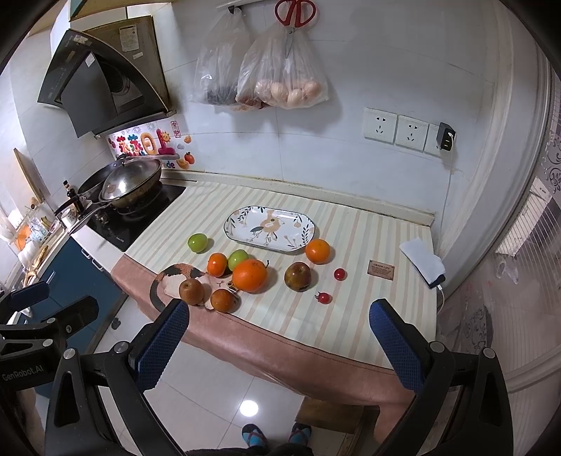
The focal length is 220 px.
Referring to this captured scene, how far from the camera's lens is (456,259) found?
506 mm

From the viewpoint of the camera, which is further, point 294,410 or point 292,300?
point 294,410

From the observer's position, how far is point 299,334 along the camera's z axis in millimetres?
447

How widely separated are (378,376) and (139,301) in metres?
0.689

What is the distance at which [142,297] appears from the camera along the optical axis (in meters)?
0.537

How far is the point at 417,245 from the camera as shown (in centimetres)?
56.5

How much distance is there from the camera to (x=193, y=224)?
735 millimetres

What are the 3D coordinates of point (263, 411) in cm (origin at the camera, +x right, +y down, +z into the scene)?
(-8.6, 92.4, 89.0)

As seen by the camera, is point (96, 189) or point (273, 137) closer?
point (273, 137)

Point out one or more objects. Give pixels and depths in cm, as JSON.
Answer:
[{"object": "striped cloth", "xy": [351, 316], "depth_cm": 46.3}, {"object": "green apple", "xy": [238, 259], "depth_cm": 54.8}]

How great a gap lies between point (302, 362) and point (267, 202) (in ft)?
1.795

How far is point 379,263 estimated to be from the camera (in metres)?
0.555

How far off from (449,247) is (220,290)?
25.89 inches

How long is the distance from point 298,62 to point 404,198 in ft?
1.713

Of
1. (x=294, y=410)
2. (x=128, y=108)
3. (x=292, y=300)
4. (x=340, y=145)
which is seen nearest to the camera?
(x=292, y=300)

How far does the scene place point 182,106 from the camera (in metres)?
0.678

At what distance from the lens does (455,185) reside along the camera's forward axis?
0.489 m

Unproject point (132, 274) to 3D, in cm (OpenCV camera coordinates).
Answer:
(-48.8, 11.9, 59.8)
